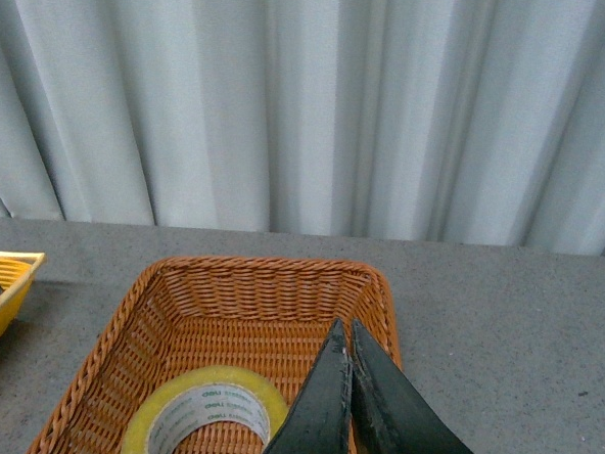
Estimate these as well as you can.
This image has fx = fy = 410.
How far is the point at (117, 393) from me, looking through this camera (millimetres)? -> About 318 mm from the camera.
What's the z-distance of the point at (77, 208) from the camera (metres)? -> 0.607 m, roughly.
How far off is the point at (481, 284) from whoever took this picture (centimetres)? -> I'd estimate 49.9 cm.
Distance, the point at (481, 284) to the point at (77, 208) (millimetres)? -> Roughly 578 mm in a straight line.
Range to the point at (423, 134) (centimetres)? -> Around 50.5 cm.
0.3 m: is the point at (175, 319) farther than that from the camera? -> yes
